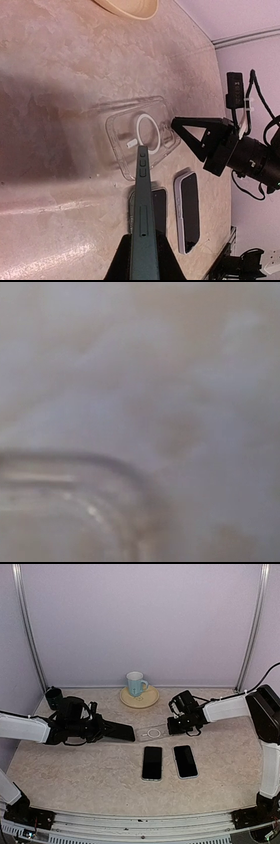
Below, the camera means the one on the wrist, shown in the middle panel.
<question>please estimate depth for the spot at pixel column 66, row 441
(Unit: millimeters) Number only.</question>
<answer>111</answer>
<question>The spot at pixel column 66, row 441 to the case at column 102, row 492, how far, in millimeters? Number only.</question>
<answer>14</answer>
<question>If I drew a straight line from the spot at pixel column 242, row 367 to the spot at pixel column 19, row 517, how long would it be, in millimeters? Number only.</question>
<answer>58</answer>
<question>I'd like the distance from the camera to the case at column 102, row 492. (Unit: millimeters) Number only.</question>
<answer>108</answer>
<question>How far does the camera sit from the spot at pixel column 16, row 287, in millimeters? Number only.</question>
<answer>118</answer>
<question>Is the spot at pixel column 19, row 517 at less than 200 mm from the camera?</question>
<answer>Yes.</answer>
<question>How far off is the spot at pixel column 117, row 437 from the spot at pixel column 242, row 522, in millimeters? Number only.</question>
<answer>32</answer>
